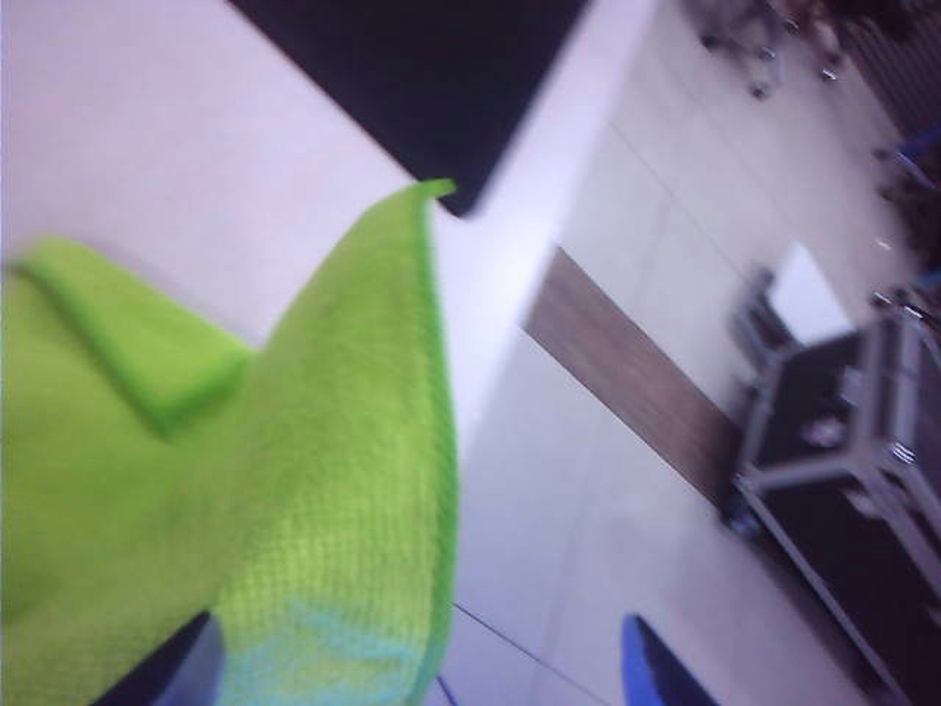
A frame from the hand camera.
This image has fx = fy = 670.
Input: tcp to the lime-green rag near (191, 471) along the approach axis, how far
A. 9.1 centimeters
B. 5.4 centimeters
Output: A.
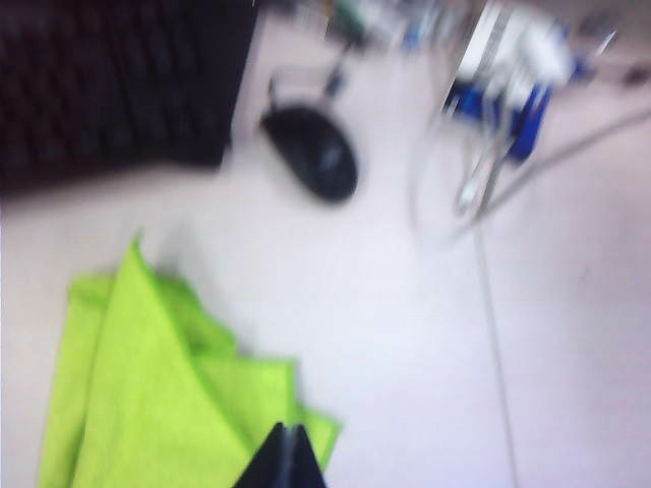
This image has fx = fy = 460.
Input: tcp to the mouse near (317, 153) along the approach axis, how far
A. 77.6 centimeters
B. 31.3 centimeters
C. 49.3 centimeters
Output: B.
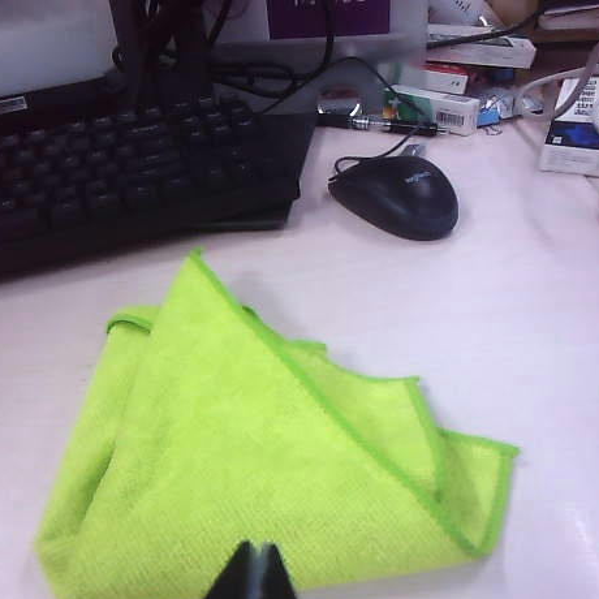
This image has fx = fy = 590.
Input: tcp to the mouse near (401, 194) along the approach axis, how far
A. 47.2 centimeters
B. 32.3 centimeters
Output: B.
